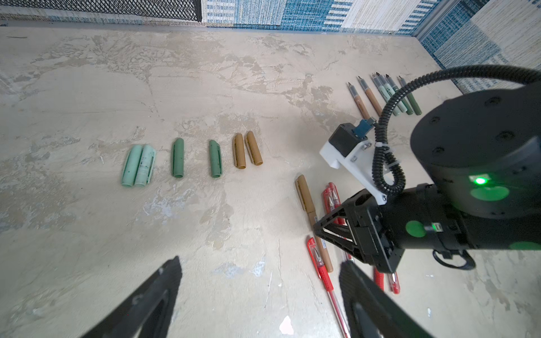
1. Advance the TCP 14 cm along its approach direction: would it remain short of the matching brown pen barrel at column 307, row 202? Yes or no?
yes
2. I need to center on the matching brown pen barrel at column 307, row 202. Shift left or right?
Right.
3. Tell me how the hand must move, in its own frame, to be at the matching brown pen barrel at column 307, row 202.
Right: 7.8 cm, down: 10.0 cm, forward: 18.2 cm.
